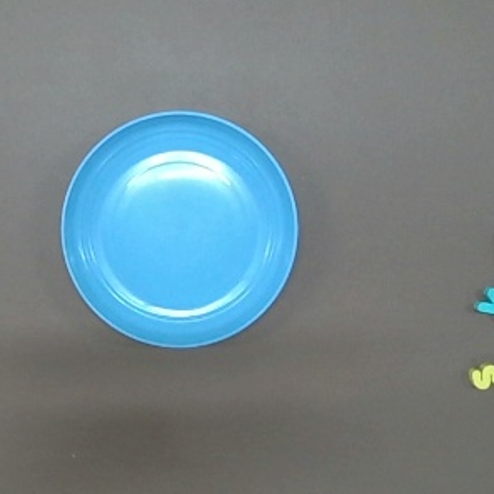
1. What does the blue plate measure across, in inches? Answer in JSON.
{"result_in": 7.8}
